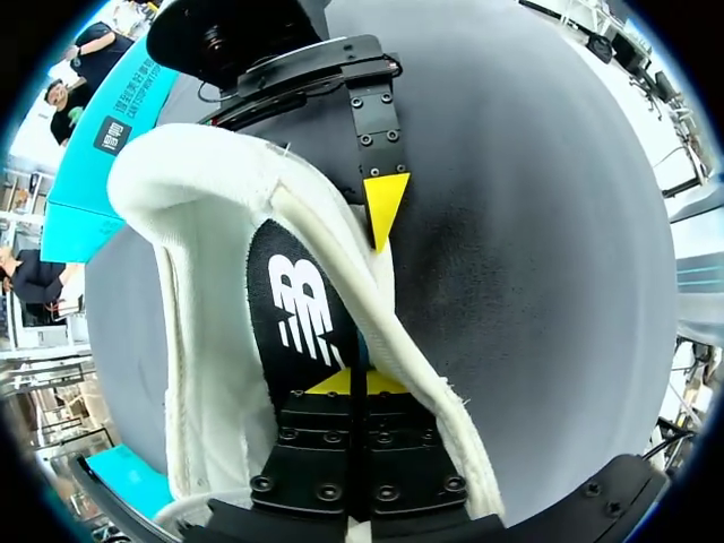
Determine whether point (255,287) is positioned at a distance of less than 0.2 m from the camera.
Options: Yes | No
Yes
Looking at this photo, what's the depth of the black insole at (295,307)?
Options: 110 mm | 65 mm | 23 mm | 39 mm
110 mm
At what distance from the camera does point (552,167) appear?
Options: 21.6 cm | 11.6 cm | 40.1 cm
11.6 cm
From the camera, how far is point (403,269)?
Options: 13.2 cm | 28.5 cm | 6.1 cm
13.2 cm
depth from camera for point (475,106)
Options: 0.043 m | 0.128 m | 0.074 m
0.128 m
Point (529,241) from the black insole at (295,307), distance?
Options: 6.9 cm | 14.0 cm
14.0 cm
